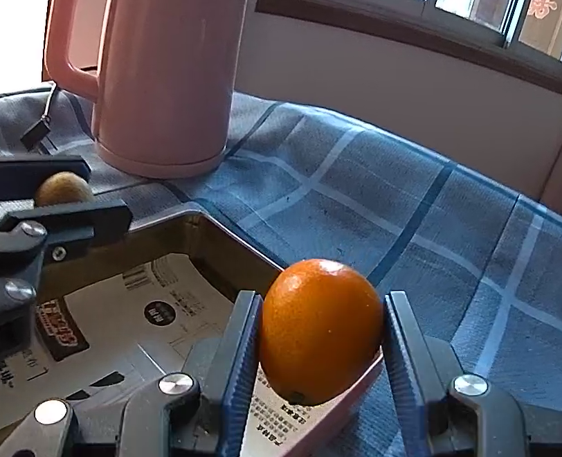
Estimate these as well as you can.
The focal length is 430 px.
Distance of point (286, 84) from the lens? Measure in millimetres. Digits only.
1197
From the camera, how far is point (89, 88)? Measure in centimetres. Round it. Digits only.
36
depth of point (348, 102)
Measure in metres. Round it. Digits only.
1.31
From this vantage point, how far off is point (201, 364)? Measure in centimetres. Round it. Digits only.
9
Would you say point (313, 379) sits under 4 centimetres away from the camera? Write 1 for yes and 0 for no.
0
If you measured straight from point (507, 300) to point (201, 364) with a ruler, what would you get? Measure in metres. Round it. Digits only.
0.30
